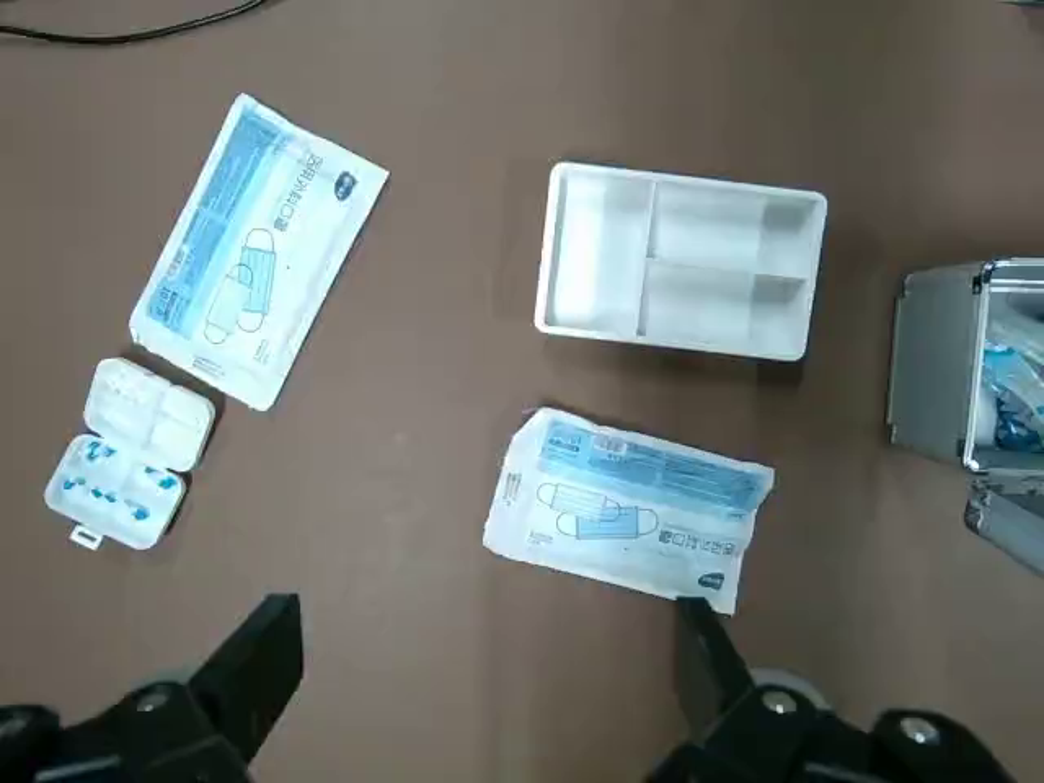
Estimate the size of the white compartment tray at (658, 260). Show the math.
Physical size ≈ 23.6 cm
Edge pixels: (544, 246), (814, 278)
Apparent size = √((814 − 544)² + (278 − 246)²) = 272 px
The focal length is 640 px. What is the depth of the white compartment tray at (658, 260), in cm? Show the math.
Depth = focal length × physical size / apparent size = 640 × 23.6 / 272 = 55.5 cm
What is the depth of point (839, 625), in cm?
60.1
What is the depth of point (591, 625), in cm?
60.2
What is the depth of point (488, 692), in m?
0.61
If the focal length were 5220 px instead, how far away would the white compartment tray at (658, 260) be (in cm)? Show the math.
Depth = focal length × physical size / apparent size = 5220 × 23.6 / 272 = 452.9 cm
